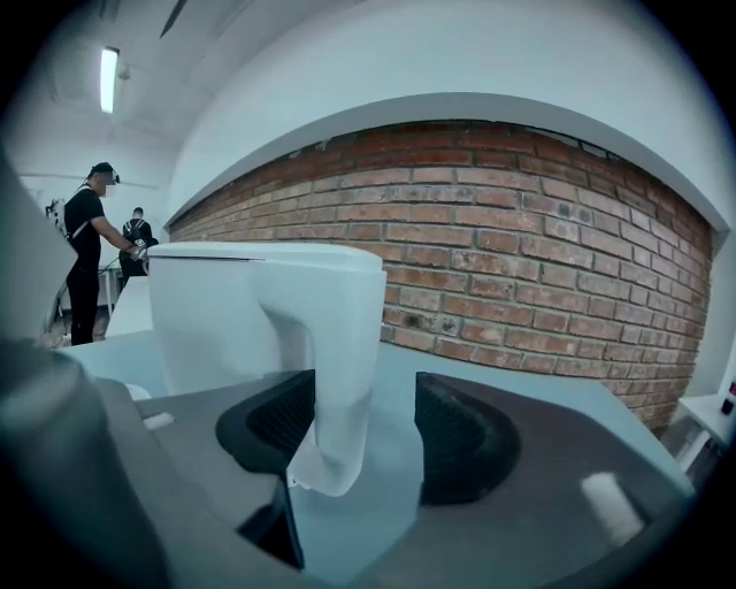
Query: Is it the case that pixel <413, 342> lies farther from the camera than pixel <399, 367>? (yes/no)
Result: yes
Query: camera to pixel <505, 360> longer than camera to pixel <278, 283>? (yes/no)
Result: yes
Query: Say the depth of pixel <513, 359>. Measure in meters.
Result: 0.363 m
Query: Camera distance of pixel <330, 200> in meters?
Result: 0.558 m
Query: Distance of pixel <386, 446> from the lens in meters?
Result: 0.197 m
